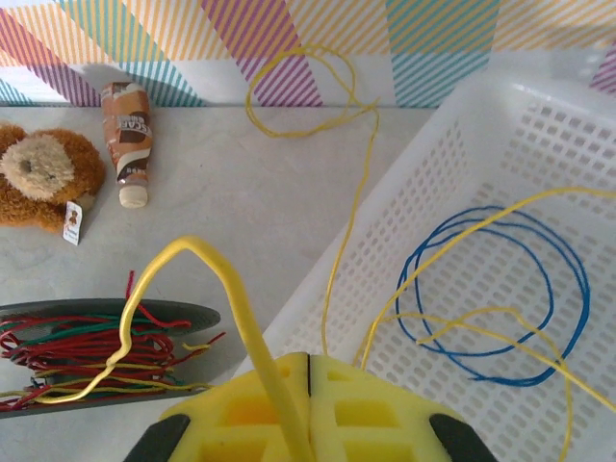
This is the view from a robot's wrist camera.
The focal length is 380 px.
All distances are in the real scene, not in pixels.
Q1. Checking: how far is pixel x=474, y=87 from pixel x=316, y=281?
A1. 19.4 cm

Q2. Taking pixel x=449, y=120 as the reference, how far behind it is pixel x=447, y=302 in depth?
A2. 4.7 cm

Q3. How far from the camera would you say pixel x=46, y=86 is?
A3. 57.8 cm

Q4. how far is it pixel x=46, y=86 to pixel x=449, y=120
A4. 60.1 cm

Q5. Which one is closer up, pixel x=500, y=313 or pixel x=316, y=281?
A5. pixel x=316, y=281

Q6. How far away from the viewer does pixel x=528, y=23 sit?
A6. 29.7 cm

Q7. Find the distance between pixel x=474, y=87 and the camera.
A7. 29.2 cm

